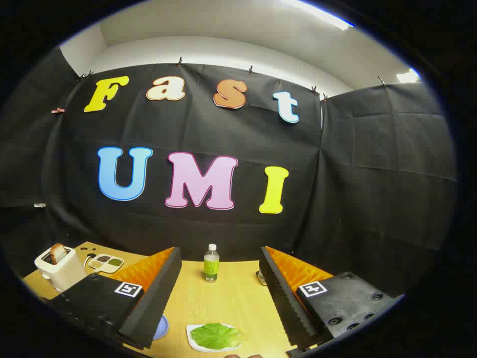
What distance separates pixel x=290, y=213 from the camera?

88.9cm.

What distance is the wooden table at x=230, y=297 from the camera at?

43.4cm.

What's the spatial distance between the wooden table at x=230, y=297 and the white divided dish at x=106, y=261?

57.4cm.

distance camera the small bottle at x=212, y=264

51.0cm.

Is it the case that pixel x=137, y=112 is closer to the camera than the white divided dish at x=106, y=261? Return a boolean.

False

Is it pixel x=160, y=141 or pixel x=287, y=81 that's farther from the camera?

Pixel x=287, y=81.

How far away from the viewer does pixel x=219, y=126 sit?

79.5cm.

